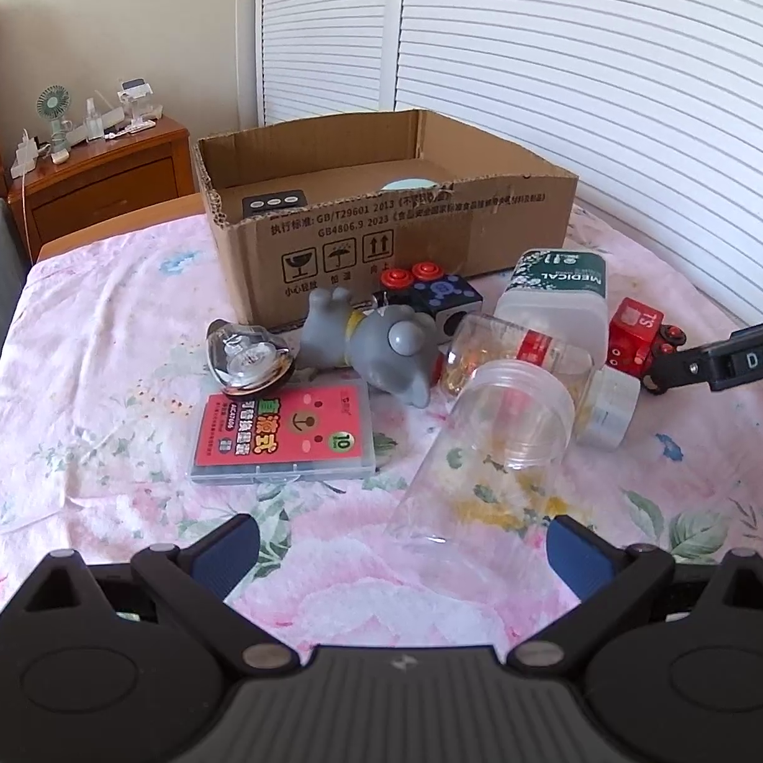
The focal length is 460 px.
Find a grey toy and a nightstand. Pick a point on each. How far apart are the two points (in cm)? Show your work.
Grey toy: at (389, 344), depth ≈ 21.1 cm
Nightstand: at (106, 179), depth ≈ 82.6 cm
Offset in the image plane ≈ 86.2 cm
Depth offset = 82.6 - 21.1 = 61.5 cm
Straight-line distance = √(offset in the image plane² + depth offset²) = √(86.2² + 61.5²) = 105.9 cm
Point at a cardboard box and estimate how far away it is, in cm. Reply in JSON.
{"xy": [500, 202], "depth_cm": 27.8}
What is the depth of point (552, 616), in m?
0.166
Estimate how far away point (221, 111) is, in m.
1.218
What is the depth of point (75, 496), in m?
0.187
